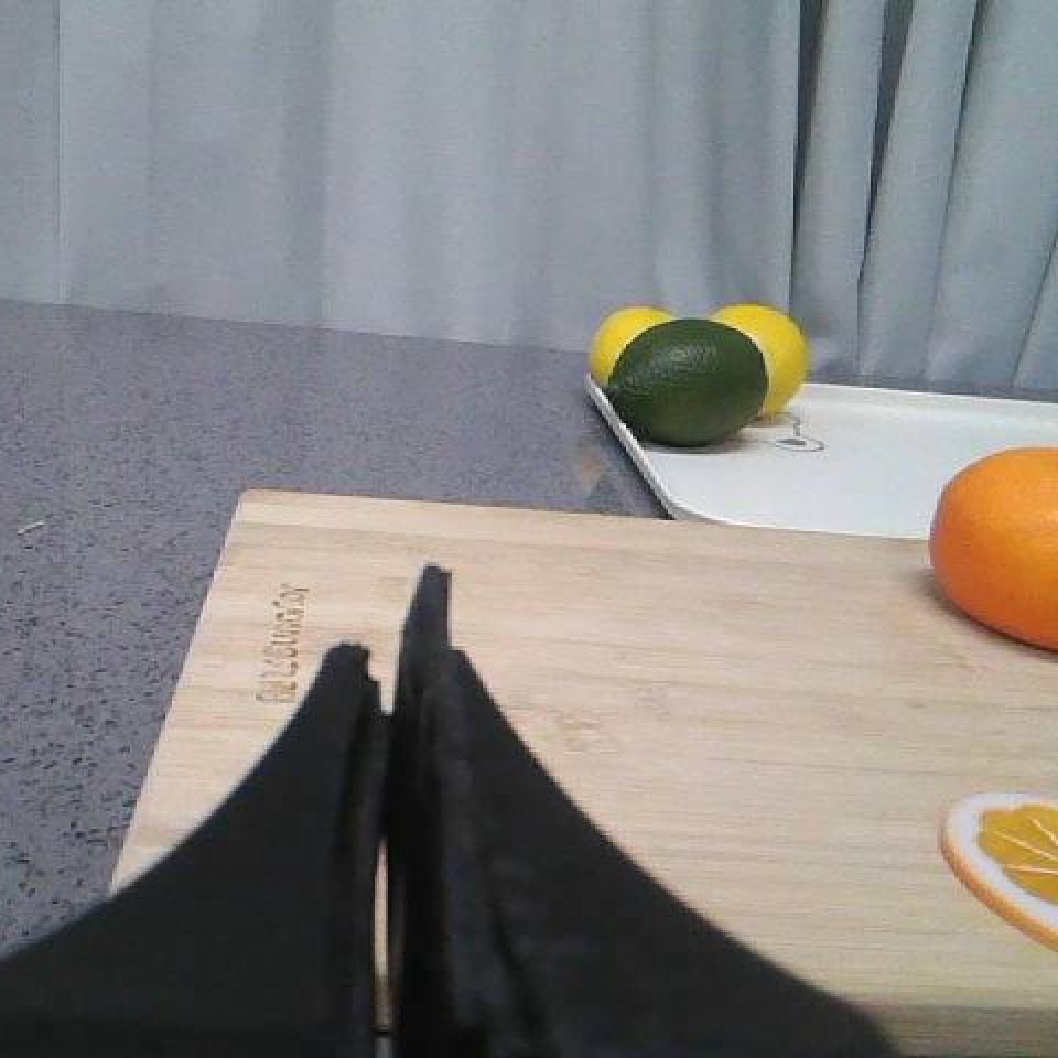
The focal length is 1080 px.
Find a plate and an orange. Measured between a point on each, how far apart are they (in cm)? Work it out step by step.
Plate: pixel (858, 461), depth ≈ 57.9 cm
Orange: pixel (1019, 534), depth ≈ 34.7 cm
Gap across the image ≈ 5.3 cm
Depth gap = 57.9 - 34.7 = 23.2 cm
Distance = √(gap across the image² + depth gap²) = √(5.3² + 23.2²) = 23.8 cm
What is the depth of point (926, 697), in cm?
32.2
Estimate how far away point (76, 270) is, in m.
0.76
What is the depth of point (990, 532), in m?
0.35
